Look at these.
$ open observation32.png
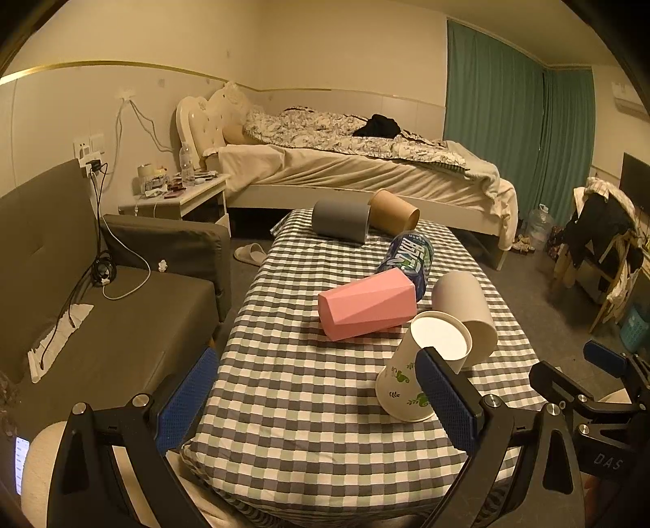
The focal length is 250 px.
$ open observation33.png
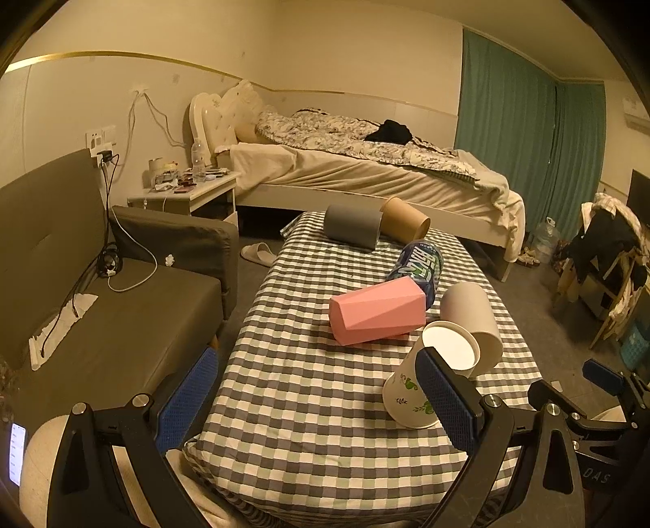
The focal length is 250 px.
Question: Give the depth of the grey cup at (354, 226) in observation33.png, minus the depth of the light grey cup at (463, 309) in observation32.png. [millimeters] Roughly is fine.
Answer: 215 mm.

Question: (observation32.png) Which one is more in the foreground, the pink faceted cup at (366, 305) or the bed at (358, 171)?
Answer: The pink faceted cup.

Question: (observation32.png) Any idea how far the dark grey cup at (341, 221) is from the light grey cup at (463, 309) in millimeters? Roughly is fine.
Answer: Approximately 268 mm.

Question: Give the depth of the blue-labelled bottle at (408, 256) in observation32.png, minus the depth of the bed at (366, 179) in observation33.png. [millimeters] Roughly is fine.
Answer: -927 mm.

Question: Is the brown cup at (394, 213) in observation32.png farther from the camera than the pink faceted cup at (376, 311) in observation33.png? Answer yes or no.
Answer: Yes.

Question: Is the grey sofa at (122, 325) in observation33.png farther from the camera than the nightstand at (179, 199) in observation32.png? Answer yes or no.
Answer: No.

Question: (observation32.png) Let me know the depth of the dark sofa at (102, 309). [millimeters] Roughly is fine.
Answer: Approximately 521 mm.

